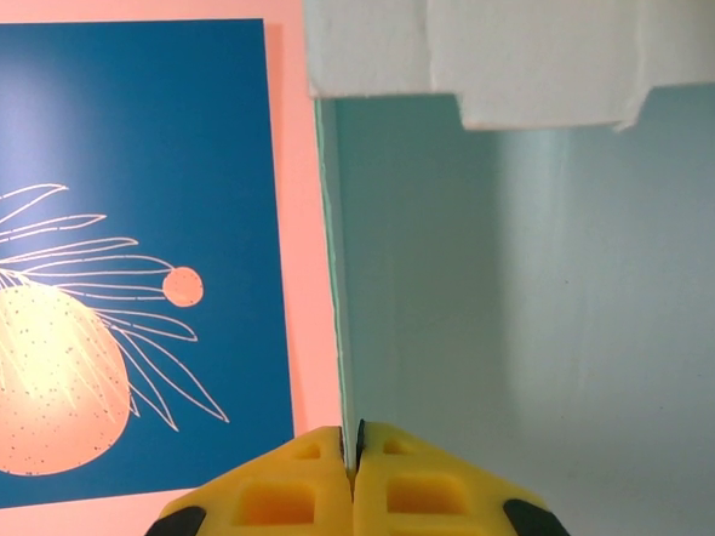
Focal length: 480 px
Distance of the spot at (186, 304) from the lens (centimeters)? about 42.5 centimeters
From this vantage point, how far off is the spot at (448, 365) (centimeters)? about 11.3 centimeters
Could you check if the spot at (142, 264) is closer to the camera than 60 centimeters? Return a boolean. true
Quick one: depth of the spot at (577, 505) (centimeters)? about 12.2 centimeters
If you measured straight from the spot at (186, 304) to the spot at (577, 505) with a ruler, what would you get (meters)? about 0.370 meters
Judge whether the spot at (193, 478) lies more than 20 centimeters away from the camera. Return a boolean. true
